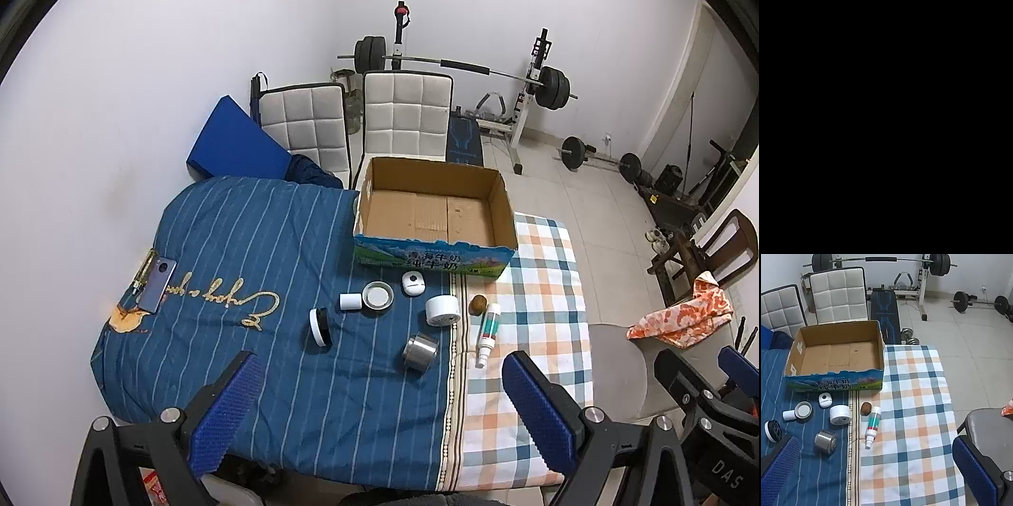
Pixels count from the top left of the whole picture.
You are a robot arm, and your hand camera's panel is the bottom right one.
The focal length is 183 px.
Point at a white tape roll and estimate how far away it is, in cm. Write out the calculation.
Pixel: (840, 414)
Edges: (829, 415), (851, 414)
Size in pixels = √((851 − 829)² + (415 − 414)²) = 22 px
Physical size ≈ 7.0 cm
Depth = focal length × physical size ÷ size in pixels = 183 × 7.0 ÷ 22 = 58.2 cm
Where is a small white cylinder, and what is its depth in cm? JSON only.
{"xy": [790, 414], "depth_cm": 58.5}
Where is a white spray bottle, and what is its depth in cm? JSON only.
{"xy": [872, 425], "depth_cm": 56.8}
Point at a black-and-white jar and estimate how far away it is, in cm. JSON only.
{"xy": [773, 431], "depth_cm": 51.0}
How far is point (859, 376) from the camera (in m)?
0.592
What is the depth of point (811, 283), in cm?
112.7
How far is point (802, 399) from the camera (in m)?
0.642
